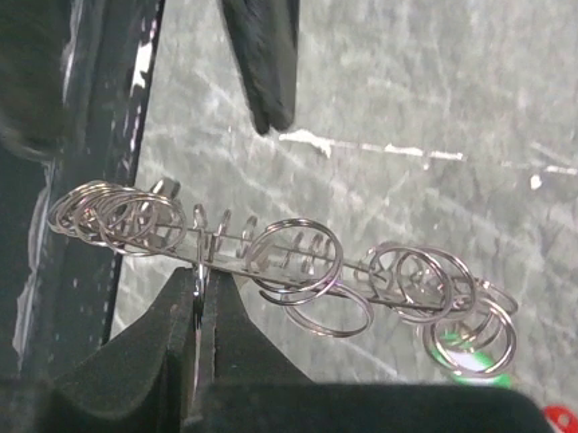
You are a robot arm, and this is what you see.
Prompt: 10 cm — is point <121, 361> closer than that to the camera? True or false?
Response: true

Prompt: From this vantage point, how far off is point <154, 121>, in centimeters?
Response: Its depth is about 40.5 cm.

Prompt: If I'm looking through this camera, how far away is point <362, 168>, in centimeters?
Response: About 37.4 cm from the camera.

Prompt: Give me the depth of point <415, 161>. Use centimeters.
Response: It's 36.7 cm away.

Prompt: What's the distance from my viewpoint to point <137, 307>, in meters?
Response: About 0.403 m.

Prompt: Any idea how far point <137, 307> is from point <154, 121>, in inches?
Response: Roughly 5.2 in in a straight line.

